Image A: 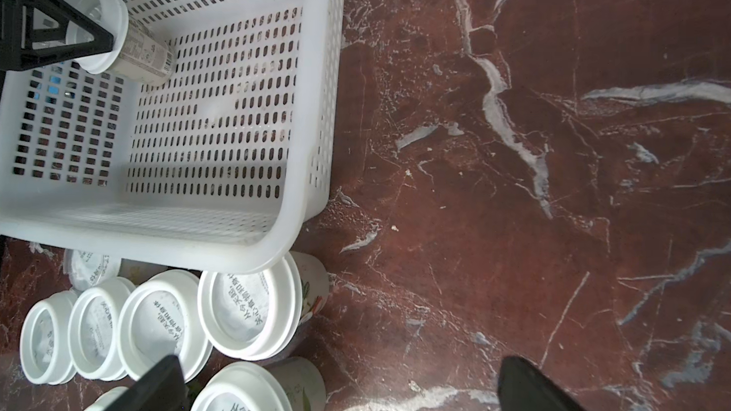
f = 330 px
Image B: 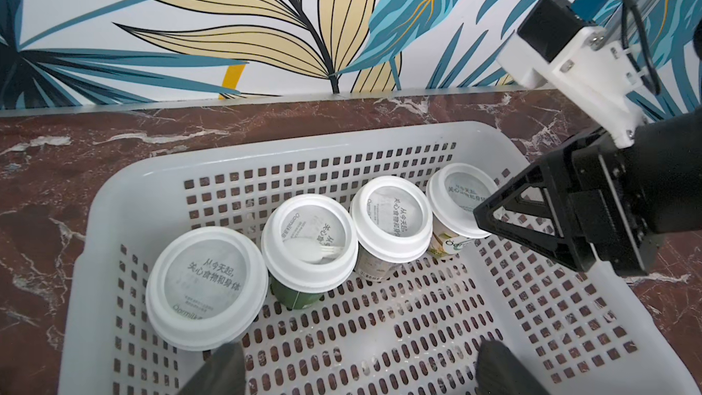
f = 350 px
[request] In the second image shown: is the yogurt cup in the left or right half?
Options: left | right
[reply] left
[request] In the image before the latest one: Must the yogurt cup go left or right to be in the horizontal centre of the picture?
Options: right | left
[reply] right
